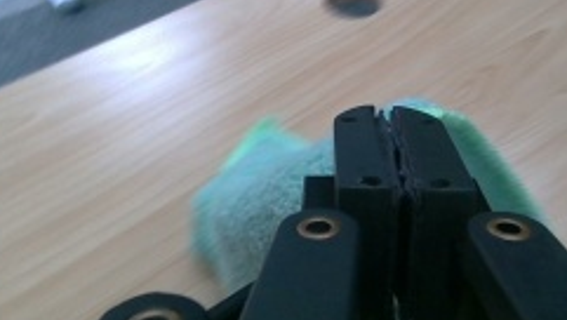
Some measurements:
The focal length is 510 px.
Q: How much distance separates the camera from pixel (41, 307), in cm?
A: 28.2cm
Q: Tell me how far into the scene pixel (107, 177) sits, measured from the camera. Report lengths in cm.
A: 33.3cm
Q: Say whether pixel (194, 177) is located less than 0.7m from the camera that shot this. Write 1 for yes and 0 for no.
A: 1
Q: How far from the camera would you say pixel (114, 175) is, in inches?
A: 13.1in
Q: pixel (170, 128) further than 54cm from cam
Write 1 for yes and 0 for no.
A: 0
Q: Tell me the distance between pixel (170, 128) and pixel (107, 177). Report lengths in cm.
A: 5.1cm
